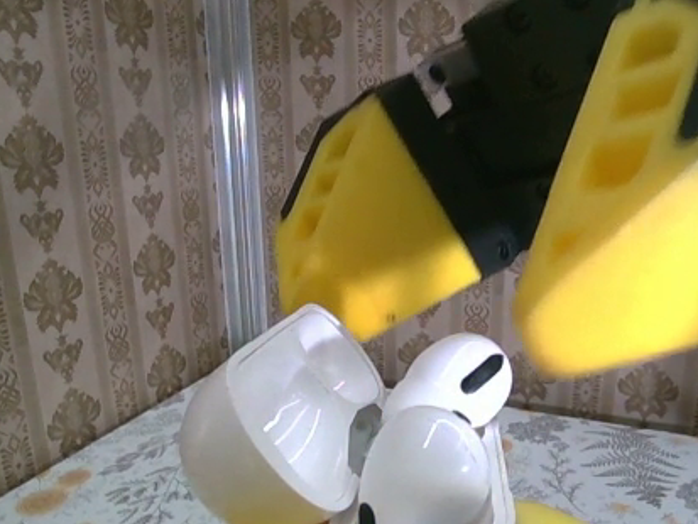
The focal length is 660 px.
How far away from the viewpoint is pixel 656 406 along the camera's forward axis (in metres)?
0.730

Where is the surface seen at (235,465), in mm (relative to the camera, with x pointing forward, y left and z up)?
(74, 13, -23)

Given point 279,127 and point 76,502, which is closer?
point 76,502

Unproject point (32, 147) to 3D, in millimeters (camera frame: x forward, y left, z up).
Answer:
(647, 290, 104)

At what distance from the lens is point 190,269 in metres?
0.860

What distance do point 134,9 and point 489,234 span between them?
67.0 centimetres

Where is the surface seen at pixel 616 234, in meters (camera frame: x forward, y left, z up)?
(0.088, -0.037, 0.004)

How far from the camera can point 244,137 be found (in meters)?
0.883

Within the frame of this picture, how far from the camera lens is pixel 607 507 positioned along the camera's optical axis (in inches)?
21.63

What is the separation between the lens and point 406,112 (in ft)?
0.560

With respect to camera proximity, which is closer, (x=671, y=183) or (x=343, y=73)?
(x=671, y=183)

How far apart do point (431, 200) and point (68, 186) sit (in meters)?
0.594

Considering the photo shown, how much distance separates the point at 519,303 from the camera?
0.313ft

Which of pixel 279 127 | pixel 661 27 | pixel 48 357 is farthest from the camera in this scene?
pixel 279 127

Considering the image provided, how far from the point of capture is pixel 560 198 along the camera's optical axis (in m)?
0.100

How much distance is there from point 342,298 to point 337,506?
80 millimetres

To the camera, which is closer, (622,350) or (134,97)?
(622,350)

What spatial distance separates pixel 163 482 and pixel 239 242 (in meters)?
0.371

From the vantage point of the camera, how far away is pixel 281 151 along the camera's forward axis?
34.68 inches

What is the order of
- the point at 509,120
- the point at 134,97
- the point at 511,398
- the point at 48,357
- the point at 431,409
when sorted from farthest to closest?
the point at 511,398 > the point at 134,97 > the point at 48,357 > the point at 509,120 > the point at 431,409

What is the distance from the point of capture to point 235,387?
3.02 inches

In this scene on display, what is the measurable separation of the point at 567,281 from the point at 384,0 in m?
0.753

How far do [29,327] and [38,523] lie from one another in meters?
0.184
